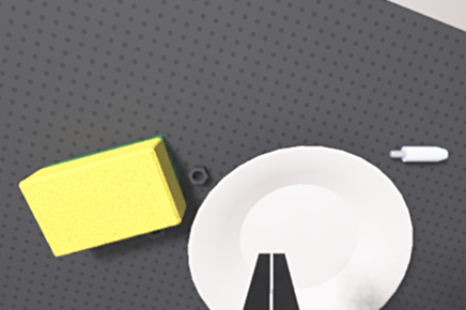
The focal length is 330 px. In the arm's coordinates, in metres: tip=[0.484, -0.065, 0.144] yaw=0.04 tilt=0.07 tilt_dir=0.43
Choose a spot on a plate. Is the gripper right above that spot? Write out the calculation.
Plate: pixel (316, 230)
Where the gripper would land: (263, 162)
Offset right in the picture ≈ 0.044 m
Offset up in the picture ≈ -0.066 m
Picture right, in the arm's axes = (cos(yaw), sin(yaw)) = (cos(0.04), sin(0.04)) = (0.999, 0.040)
Picture up, in the arm's axes = (-sin(yaw), cos(yaw)) = (-0.040, 0.999)
Move = offset right × picture right + offset up × picture up = 0.044 × (0.999, 0.040) + (-0.066) × (-0.040, 0.999) = (0.047, -0.064) m
New position = tip + move = (0.484, -0.065) + (0.047, -0.064) = (0.531, -0.129) m
Distance to move = √(0.047² + (-0.064)²) = 0.079 m
Lined up (within 0.02 m)? 0.079 ≥ 0.02, so no
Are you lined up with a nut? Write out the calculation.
Nut: pixel (195, 177)
Where the gripper would land: (263, 162)
Offset right in the picture ≈ -0.052 m
Offset up in the picture ≈ -0.018 m
Picture right, in the arm's axes = (cos(yaw), sin(yaw)) = (cos(0.04), sin(0.04)) = (0.999, 0.040)
Picture up, in the arm's axes = (-sin(yaw), cos(yaw)) = (-0.040, 0.999)
Move = offset right × picture right + offset up × picture up = -0.052 × (0.999, 0.040) + (-0.018) × (-0.040, 0.999) = (-0.051, -0.020) m
New position = tip + move = (0.484, -0.065) + (-0.051, -0.020) = (0.433, -0.085) m
Distance to move = √((-0.051)² + (-0.020)²) = 0.055 m
Lined up (within 0.02 m)? 0.055 ≥ 0.02, so no
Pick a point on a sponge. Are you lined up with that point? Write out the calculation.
Sponge: pixel (107, 196)
Where the gripper would land: (263, 162)
Offset right in the picture ≈ -0.105 m
Offset up in the picture ≈ -0.017 m
Picture right, in the arm's axes = (cos(yaw), sin(yaw)) = (cos(0.04), sin(0.04)) = (0.999, 0.040)
Picture up, in the arm's axes = (-sin(yaw), cos(yaw)) = (-0.040, 0.999)
Move = offset right × picture right + offset up × picture up = -0.105 × (0.999, 0.040) + (-0.017) × (-0.040, 0.999) = (-0.104, -0.021) m
New position = tip + move = (0.484, -0.065) + (-0.104, -0.021) = (0.380, -0.086) m
Distance to move = √((-0.104)² + (-0.021)²) = 0.106 m
Lined up (within 0.02 m)? 0.106 ≥ 0.02, so no
